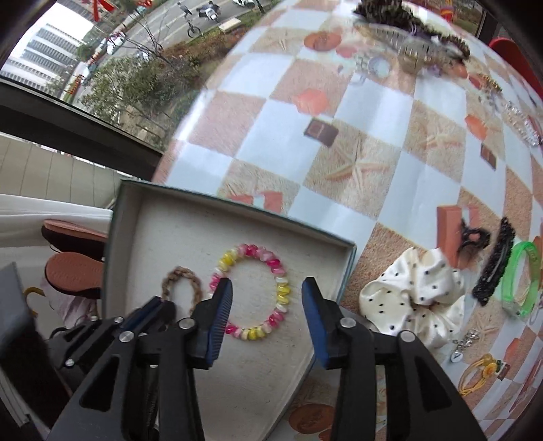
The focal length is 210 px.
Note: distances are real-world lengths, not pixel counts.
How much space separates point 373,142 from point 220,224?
0.469 ft

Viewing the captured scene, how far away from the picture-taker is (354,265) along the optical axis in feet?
0.46

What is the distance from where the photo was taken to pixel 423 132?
0.13 metres

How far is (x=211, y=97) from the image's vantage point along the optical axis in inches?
7.35

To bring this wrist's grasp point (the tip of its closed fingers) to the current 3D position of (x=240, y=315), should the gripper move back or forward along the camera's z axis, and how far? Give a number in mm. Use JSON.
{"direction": "forward", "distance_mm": 27}

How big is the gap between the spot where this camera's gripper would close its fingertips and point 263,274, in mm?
26

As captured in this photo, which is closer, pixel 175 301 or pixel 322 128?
pixel 322 128

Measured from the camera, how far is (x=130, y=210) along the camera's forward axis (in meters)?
0.19

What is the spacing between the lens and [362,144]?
0.14 m

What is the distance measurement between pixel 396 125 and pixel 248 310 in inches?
7.79

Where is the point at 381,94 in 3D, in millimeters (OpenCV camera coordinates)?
(107, -126, 139)

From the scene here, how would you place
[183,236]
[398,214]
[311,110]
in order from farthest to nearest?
[183,236] → [311,110] → [398,214]

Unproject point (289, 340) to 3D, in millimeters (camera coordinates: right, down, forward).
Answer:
(18, 84, 145)

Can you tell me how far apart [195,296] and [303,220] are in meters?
0.11

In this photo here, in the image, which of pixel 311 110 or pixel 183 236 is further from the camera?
pixel 183 236

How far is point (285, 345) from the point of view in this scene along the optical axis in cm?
14.6

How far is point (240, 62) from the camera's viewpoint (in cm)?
18.2

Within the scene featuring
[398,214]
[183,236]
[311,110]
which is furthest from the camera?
[183,236]

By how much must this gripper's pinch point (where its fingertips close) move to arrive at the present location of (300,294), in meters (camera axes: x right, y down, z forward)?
(0.024, 0.010, 0.017)

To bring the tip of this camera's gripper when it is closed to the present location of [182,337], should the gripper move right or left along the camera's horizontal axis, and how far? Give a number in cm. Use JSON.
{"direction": "left", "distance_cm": 3.3}

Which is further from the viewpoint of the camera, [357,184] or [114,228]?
[114,228]

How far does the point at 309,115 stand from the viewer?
15.6 centimetres

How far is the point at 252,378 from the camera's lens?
0.15 meters

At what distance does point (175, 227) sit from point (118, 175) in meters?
3.03

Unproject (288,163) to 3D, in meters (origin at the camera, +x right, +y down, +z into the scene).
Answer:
(0.018, -0.054, 0.159)

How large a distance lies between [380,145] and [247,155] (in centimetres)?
11.2

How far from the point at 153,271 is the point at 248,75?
228 millimetres
